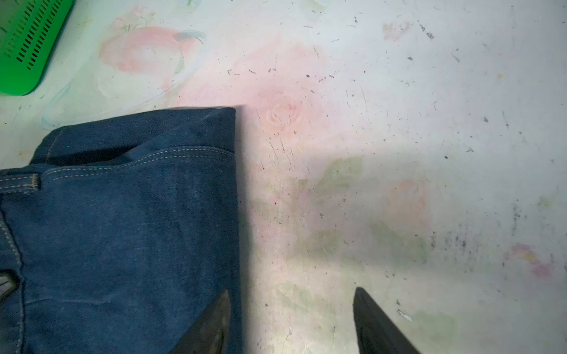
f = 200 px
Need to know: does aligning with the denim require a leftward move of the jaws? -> yes
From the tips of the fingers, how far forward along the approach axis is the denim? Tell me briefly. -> It's 7.1 centimetres.
